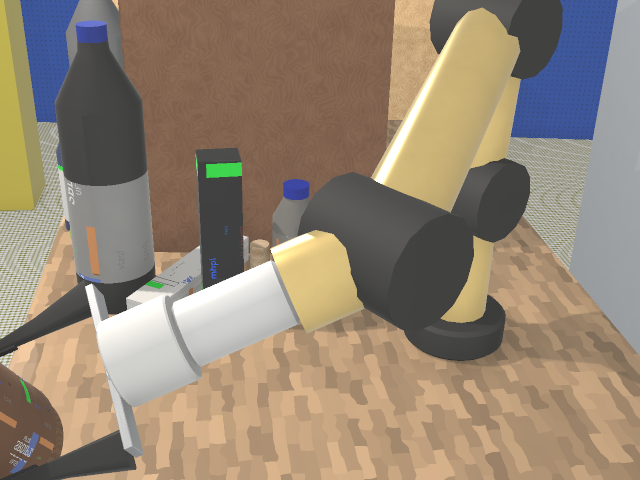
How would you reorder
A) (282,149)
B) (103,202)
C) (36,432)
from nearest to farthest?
(36,432) → (103,202) → (282,149)

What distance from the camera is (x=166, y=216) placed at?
102.1 cm

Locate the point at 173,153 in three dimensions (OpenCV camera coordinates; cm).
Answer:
(-17.7, -10.5, 98.4)

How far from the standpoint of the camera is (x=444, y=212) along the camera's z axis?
508 mm

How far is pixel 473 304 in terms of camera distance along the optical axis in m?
0.84

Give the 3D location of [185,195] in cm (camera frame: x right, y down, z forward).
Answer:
(-16.7, -5.5, 100.9)

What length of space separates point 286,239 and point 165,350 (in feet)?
1.35

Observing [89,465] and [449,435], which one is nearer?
[89,465]

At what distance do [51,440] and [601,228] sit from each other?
2.22 metres

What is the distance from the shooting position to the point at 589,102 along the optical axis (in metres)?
4.20

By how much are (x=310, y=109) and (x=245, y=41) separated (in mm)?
109

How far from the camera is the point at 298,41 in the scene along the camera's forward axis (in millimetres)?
926

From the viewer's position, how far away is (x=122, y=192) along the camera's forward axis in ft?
2.79

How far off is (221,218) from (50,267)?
0.28m

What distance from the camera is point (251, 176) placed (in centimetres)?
99.9

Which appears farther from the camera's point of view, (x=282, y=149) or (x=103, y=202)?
(x=282, y=149)

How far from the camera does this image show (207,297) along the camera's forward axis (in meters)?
0.53
